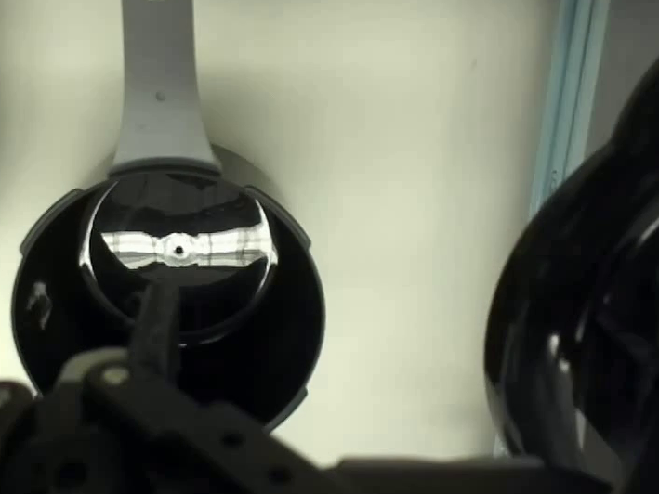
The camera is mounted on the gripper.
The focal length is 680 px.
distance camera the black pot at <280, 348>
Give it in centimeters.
Approximately 29 centimeters.

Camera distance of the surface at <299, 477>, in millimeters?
It's roughly 87 millimeters from the lens.

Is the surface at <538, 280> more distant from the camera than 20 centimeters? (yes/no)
No

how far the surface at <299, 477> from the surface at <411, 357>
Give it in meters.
0.28 meters or so.

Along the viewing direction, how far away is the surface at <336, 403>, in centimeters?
Approximately 36 centimeters.

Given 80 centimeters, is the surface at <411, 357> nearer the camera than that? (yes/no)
Yes

